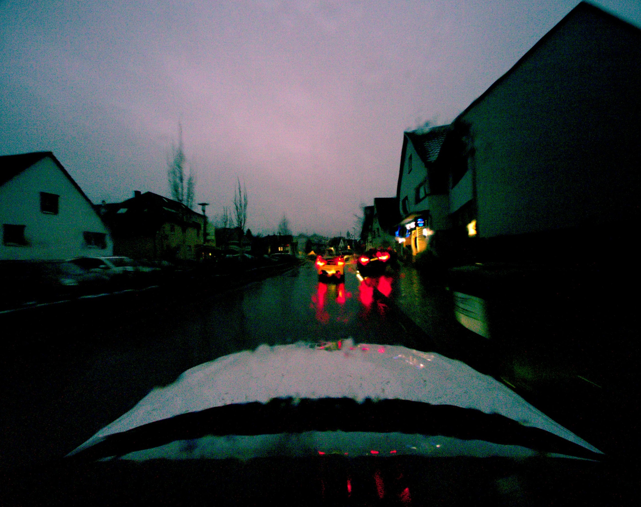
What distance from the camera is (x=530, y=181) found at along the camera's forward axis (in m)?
9.06

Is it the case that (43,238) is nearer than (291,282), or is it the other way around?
(291,282)

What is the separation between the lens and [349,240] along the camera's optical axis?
254 ft

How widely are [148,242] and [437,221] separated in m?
32.4

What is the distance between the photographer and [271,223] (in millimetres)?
57716

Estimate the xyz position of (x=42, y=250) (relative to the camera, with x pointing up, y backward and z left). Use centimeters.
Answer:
(8, -1663, 1957)

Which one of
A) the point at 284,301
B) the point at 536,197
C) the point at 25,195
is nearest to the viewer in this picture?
the point at 284,301

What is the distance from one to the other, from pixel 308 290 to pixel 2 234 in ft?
65.5

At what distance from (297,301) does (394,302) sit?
3003mm

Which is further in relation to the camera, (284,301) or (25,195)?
(25,195)

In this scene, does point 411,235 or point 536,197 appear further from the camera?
point 411,235

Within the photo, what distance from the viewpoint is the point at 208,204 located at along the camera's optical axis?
14.3 meters

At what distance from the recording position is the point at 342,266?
48.4ft

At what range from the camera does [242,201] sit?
16714 millimetres

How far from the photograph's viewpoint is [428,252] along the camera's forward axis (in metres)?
12.1

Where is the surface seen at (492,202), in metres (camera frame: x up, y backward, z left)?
(1.90, -9.34, -6.53)

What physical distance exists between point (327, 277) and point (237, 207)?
7985mm

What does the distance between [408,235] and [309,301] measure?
16883 mm

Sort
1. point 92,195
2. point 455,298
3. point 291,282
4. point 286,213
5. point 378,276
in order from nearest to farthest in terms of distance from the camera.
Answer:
1. point 455,298
2. point 291,282
3. point 378,276
4. point 92,195
5. point 286,213

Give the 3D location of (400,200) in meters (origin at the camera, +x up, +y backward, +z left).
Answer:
(4.76, -22.40, -7.10)

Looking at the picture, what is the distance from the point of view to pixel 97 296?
5769 millimetres

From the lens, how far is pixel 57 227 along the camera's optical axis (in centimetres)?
1748

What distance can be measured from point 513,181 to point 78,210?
28355 mm
